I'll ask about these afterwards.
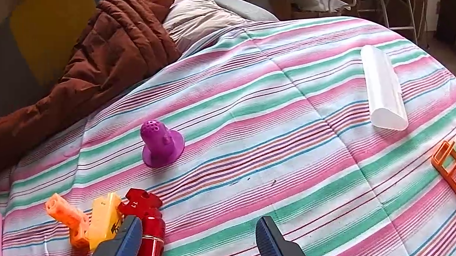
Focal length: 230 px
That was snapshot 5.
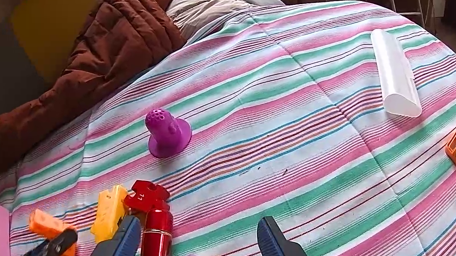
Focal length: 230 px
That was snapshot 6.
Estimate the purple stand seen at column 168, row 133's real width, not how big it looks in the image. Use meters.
0.049 metres
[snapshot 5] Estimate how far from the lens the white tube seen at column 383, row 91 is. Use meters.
0.196 metres
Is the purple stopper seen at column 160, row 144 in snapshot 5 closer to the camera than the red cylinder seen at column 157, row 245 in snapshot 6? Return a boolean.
false
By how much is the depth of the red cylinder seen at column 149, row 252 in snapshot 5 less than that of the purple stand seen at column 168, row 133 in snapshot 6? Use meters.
0.065 metres
